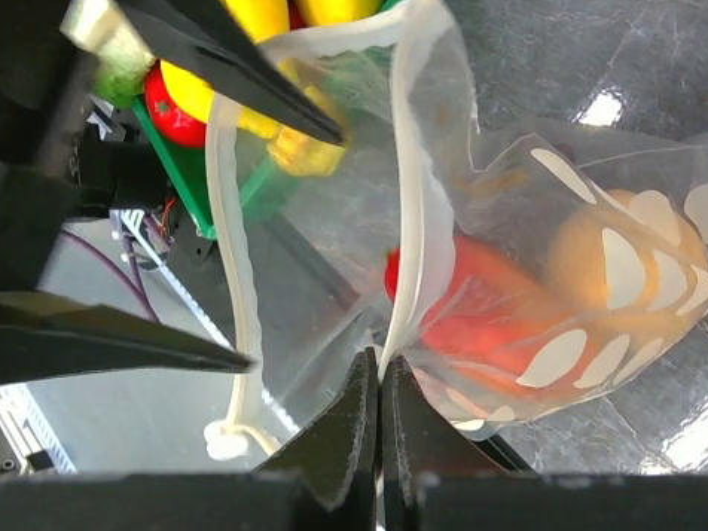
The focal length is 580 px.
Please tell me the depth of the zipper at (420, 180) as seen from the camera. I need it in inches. 5.8 inches
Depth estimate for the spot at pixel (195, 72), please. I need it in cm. 20.4 centimetres
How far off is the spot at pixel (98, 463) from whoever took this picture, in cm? 71.4 centimetres
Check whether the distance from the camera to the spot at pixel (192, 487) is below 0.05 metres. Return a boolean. true
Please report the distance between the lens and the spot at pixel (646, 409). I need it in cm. 32.4 centimetres
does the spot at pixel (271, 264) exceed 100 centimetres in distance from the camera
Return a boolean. false
